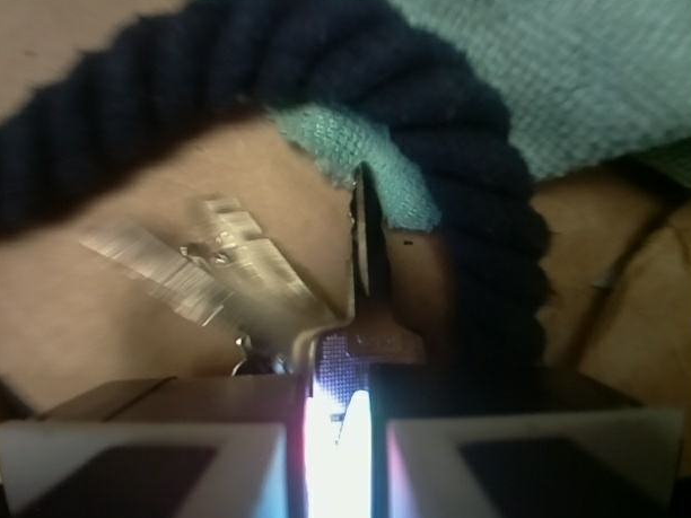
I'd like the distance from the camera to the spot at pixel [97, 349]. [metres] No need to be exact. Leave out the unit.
0.07
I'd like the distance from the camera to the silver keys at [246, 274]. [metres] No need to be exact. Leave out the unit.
0.07
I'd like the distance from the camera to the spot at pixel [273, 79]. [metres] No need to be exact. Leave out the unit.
0.06
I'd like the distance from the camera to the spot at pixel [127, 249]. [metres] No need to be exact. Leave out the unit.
0.07
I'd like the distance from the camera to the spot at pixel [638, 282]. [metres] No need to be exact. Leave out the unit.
0.08
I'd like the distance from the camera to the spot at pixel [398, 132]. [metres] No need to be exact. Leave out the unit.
0.06
